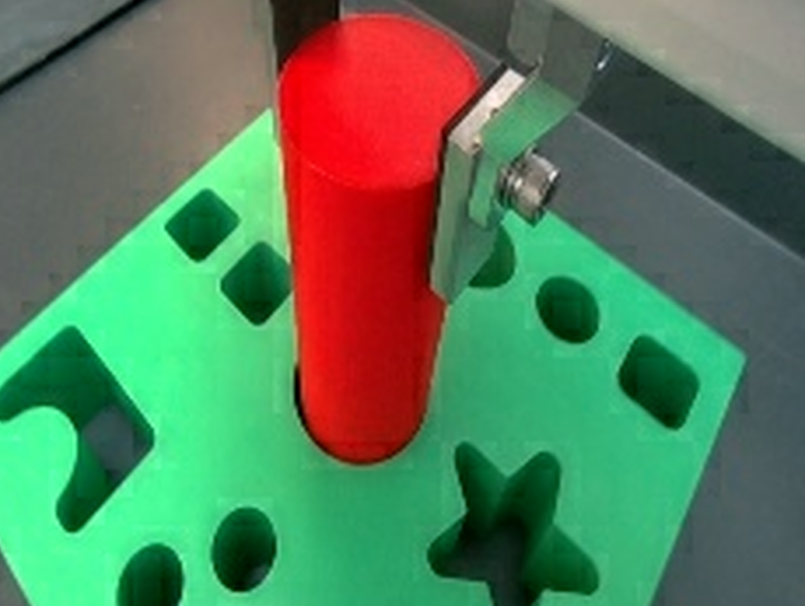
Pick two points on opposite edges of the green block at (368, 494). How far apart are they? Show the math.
True size ~ 24.6 cm
Endpoints: (1, 350), (650, 605)
Size in pixels = sqrt((650 - 1)**2 + (605 - 350)**2) = 697 px
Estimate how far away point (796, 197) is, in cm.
30.1
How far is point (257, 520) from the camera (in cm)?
19.3
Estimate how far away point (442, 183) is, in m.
0.12
